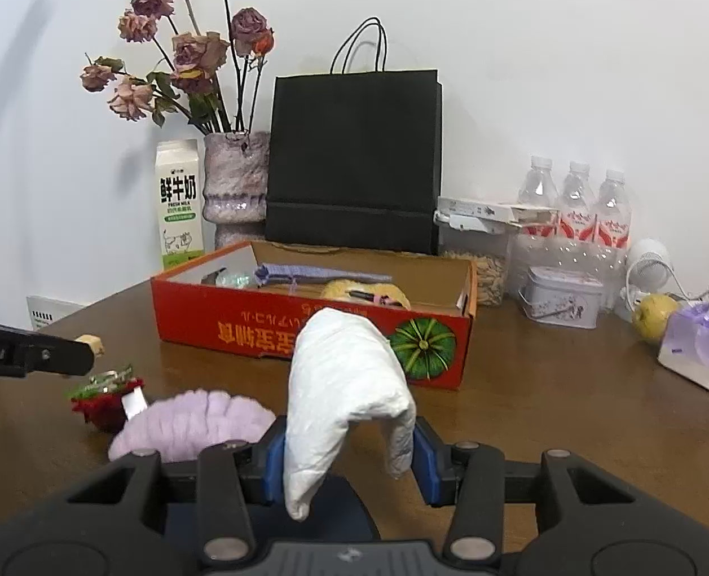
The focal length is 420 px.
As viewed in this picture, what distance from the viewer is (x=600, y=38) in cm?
50.0

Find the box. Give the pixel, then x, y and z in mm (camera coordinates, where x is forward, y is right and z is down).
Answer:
(259, 332), at (384, -89, 41)

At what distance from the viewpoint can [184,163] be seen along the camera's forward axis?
603mm

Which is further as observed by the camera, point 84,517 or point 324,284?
point 324,284

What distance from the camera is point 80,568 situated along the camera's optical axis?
0.129 ft

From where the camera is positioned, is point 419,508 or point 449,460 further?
point 419,508

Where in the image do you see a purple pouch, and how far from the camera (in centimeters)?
(703, 352), 34.7 centimeters

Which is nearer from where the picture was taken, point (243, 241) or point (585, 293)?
point (585, 293)

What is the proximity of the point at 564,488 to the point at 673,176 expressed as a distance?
2.294 feet

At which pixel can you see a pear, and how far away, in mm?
(652, 315), 436 mm

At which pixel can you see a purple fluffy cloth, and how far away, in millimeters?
(192, 428), 205 millimeters

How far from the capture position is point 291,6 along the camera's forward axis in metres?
0.629

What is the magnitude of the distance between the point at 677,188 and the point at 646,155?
0.078 meters

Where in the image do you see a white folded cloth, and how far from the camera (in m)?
(344, 394), 0.114 m

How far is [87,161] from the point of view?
846mm

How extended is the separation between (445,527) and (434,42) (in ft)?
2.169

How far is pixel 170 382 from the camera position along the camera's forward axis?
13.50 inches

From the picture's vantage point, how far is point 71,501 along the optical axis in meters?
0.058

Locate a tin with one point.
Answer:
[564, 295]

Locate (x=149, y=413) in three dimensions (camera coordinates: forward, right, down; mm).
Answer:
(218, -121, 72)

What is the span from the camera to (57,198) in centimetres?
90.7

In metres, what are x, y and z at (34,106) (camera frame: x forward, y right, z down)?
(0.862, -0.913, -0.552)

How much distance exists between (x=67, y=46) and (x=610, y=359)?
1333mm
